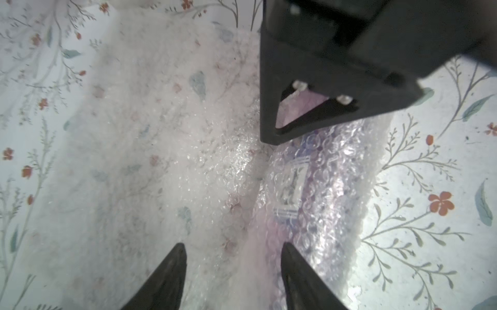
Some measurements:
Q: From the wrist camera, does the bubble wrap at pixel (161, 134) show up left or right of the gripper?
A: left
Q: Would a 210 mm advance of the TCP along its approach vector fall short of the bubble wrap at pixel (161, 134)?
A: no
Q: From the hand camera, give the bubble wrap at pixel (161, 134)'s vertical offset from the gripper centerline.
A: up 22 mm
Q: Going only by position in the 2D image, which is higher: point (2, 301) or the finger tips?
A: the finger tips
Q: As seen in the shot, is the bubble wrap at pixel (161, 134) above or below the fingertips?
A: above
